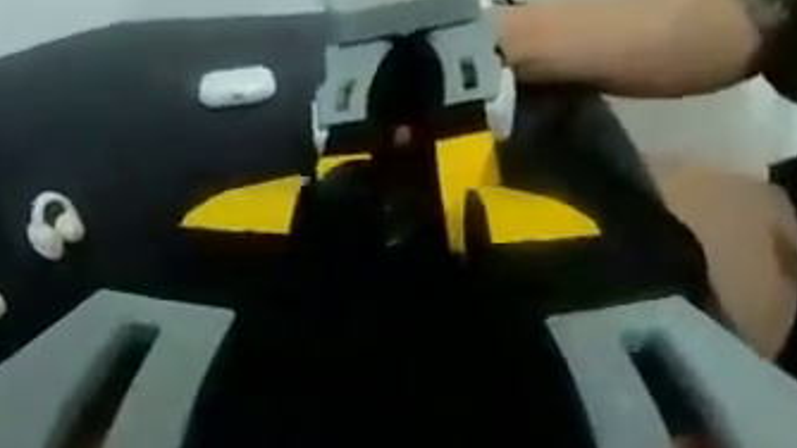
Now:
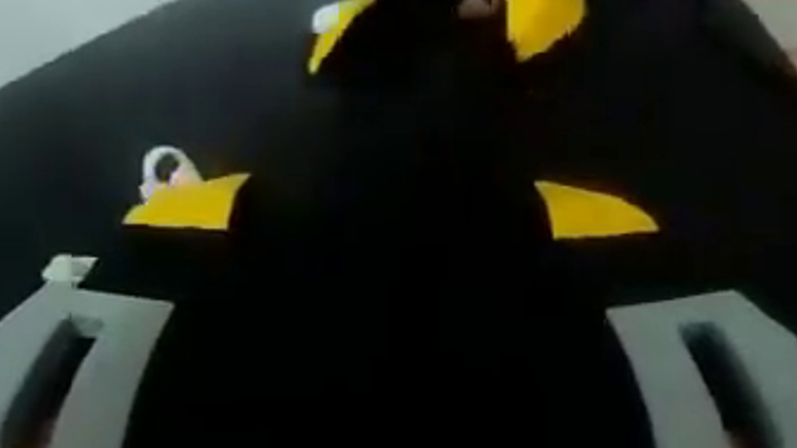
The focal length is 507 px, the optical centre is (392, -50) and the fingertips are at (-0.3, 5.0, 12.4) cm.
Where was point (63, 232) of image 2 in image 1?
out of view
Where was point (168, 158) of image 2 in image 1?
[54, 205]
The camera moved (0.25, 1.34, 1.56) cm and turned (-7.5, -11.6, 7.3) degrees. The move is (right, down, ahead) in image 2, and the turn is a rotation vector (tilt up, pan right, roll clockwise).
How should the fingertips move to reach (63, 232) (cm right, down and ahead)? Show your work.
Match in image 1: out of view, so can't triangulate
Estimated depth ≈ 15.8 cm
Right of the camera ≈ -14.2 cm
Down from the camera ≈ 12.1 cm
From the fingertips = (right, down, depth) - fingertips = (-14.2, 12.1, 15.8) - (-0.3, 5.0, 12.4) = (-13.9, 7.1, 3.4) cm
Between the fingers? no
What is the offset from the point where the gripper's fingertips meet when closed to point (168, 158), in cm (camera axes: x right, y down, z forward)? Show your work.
Match in image 1: (54, 205)
Lens distortion: too large to triangulate
Estimated depth ≈ 17.7 cm
Right of the camera ≈ -9.0 cm
Down from the camera ≈ 8.4 cm
From the fingertips = (right, down, depth) - fingertips = (-9.0, 8.4, 17.7) - (-0.3, 5.0, 12.4) = (-8.7, 3.4, 5.3) cm
Between the fingers? no
